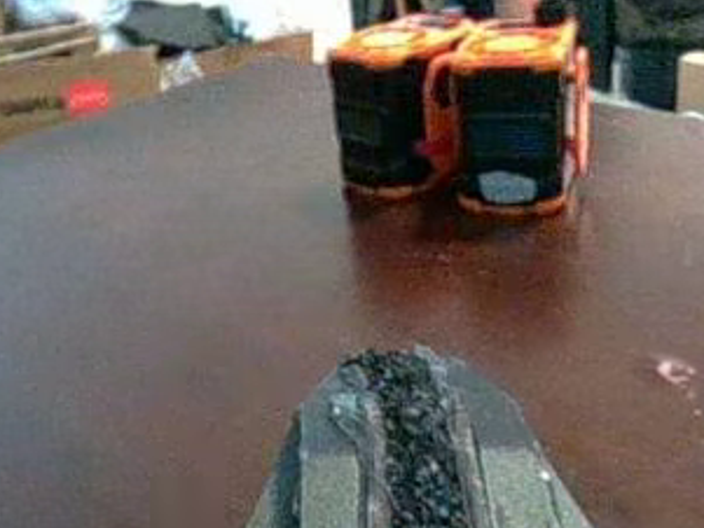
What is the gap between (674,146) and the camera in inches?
21.48

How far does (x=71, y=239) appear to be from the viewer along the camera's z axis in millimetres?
526

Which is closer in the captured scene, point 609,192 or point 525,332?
point 525,332

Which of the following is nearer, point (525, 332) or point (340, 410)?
point (340, 410)

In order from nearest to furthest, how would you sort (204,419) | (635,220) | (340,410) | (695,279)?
(340,410), (204,419), (695,279), (635,220)

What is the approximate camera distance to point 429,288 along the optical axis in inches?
16.90

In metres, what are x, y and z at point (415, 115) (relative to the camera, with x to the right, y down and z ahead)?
(0.032, -0.079, 0.507)

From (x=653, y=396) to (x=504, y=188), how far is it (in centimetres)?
17.1

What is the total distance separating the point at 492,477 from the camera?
0.269ft

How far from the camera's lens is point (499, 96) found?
46.4 cm

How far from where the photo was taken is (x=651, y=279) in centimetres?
41.5

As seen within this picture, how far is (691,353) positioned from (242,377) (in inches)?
6.76

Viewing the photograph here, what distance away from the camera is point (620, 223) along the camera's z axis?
0.47 metres

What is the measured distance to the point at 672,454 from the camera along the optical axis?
0.31 metres

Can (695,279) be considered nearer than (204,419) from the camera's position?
No

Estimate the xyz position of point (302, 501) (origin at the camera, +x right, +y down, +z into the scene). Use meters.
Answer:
(-0.004, 0.020, 0.078)

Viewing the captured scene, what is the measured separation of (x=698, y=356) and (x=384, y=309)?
129 mm

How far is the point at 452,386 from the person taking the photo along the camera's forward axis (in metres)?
0.09

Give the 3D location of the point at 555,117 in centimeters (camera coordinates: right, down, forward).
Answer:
(9.6, -7.0, 46.3)

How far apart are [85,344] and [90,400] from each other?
0.160 ft

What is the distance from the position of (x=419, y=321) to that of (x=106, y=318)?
146 millimetres

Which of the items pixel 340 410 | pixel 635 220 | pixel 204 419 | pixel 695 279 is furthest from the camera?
pixel 635 220

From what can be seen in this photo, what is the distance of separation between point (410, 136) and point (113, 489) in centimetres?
26.6
